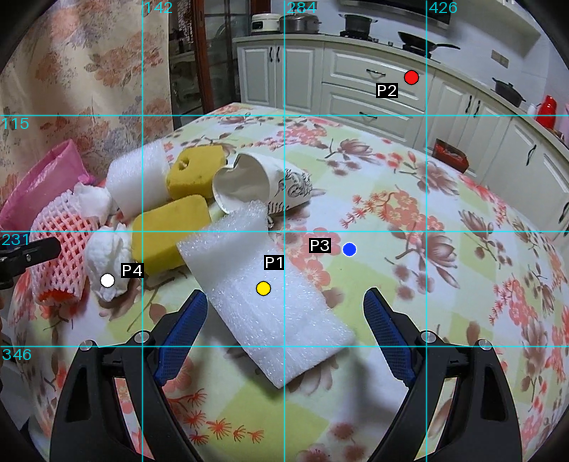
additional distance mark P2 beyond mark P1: 80 cm.
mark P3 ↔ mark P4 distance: 19 cm.
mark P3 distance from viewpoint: 17 cm.
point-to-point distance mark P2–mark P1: 149 cm.
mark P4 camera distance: 12 cm.
